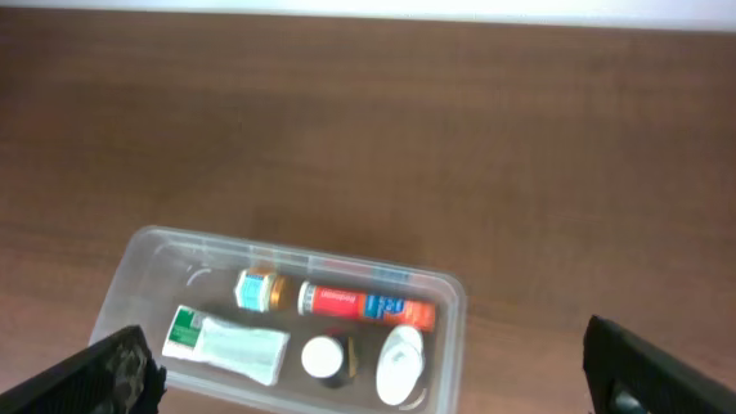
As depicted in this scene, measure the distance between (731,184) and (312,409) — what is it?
51.2 cm

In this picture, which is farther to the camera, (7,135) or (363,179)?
(7,135)

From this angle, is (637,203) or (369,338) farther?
(637,203)

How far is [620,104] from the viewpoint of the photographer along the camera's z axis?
523mm

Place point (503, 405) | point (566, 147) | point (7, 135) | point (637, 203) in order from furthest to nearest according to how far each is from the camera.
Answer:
point (7, 135) > point (566, 147) > point (637, 203) > point (503, 405)

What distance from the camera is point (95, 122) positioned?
582mm

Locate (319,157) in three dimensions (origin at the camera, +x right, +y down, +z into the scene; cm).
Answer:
(-6.2, -6.3, 52.9)

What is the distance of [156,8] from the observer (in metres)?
0.660

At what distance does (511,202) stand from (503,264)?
0.243 ft

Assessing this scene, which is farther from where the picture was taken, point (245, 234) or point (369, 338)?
point (245, 234)

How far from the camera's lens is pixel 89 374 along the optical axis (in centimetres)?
7.3

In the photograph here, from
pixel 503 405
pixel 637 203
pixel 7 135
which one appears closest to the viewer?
pixel 503 405

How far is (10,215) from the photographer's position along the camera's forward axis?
53.4 centimetres

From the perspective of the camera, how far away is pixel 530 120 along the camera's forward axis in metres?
0.526

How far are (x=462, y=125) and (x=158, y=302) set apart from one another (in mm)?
423

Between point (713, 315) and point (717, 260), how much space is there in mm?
59

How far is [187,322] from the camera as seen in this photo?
0.425 meters

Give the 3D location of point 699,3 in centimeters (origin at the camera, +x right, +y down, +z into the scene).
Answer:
(40.8, -25.2, 52.3)

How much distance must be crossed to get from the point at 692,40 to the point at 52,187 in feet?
2.867

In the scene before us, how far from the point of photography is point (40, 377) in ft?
0.224

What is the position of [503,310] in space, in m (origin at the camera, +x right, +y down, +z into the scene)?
(0.140, 0.107, 0.441)

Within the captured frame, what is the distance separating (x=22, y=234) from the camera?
521 mm

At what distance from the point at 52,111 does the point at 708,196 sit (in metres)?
0.868
